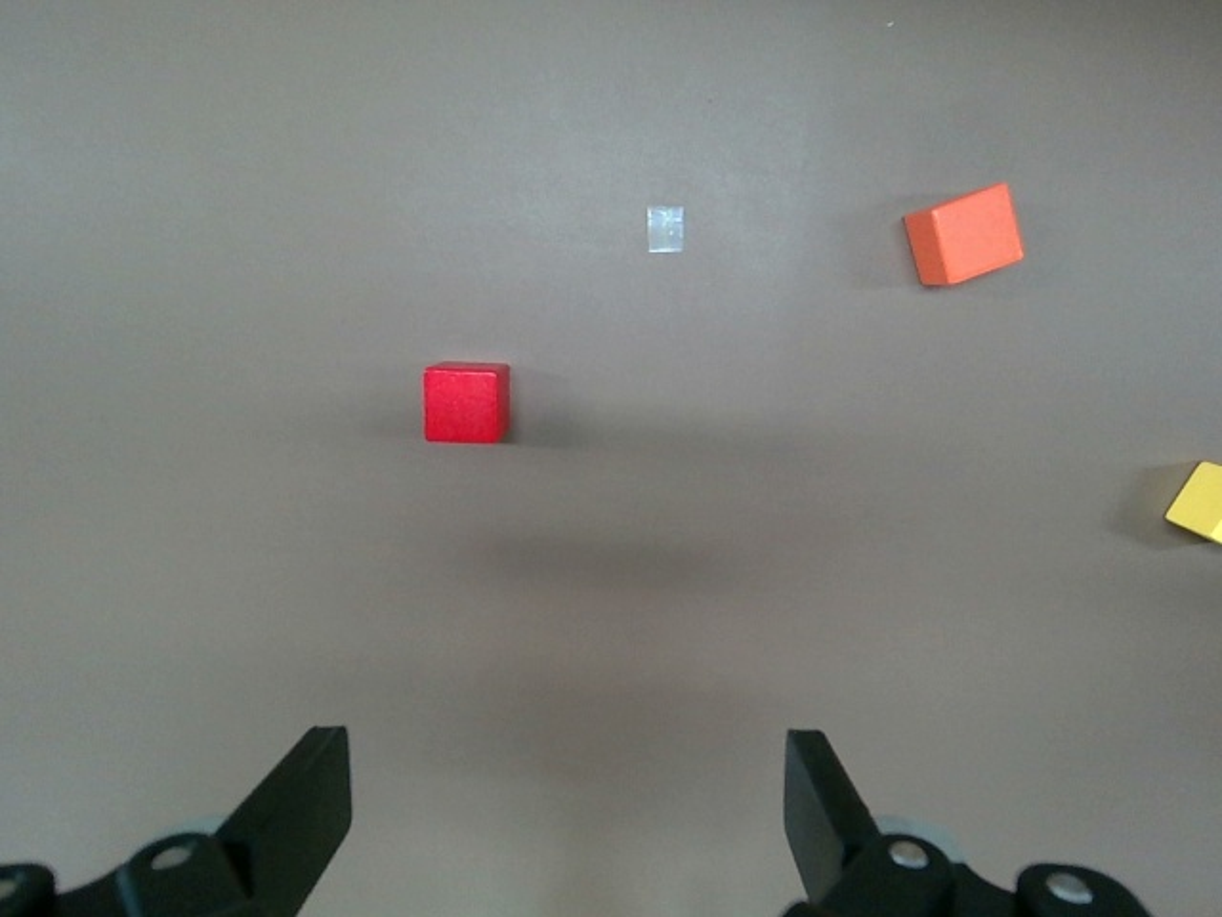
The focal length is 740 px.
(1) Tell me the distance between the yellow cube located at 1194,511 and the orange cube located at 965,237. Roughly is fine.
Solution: 28 centimeters
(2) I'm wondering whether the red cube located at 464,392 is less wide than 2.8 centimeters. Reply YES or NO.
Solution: NO
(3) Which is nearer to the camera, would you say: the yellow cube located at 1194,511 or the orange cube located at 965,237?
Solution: the orange cube
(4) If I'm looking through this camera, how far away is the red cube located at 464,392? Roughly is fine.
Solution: 49 centimeters
